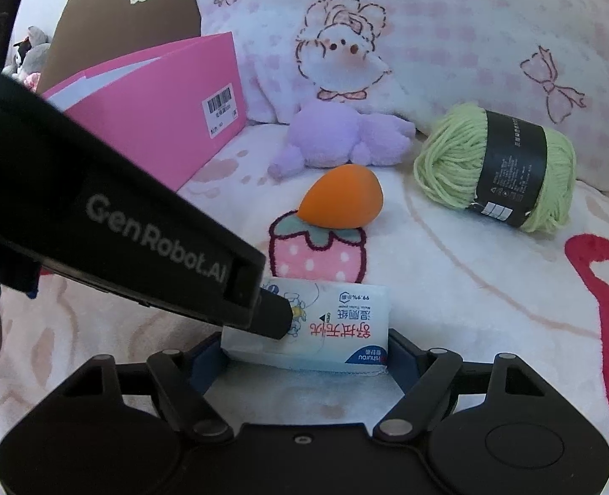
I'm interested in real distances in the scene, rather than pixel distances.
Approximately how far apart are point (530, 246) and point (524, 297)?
4.9 centimetres

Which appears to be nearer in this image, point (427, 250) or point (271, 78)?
point (427, 250)

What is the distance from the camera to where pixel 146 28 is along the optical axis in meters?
0.387

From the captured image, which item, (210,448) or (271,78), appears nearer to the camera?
(210,448)

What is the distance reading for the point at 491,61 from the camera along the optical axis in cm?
21.2

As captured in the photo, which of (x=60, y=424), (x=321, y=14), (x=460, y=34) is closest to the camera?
(x=60, y=424)

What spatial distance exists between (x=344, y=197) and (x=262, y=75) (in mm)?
192

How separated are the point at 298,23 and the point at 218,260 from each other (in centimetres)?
31.2

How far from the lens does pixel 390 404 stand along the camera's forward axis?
11.8cm

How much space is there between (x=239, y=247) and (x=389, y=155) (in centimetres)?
19.1

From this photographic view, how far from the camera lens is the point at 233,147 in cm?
29.0

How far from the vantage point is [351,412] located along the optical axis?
4.62 inches

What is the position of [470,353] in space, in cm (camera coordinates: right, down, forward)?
(8.1, 5.0, 13.1)

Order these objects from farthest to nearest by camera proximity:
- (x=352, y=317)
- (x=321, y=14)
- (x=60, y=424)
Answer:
(x=321, y=14), (x=352, y=317), (x=60, y=424)

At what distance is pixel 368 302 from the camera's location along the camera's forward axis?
0.130 metres

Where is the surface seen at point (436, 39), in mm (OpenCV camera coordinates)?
(123, -197, 228)

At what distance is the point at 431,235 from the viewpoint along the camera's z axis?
0.615 ft

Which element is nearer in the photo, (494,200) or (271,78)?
(494,200)

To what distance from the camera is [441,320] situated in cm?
14.6

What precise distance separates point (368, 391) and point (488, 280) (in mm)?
98

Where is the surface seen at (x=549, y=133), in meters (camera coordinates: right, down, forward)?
(0.163, -0.079, 0.152)

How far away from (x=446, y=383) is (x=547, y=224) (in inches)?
6.30

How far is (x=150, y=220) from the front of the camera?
4.5 cm
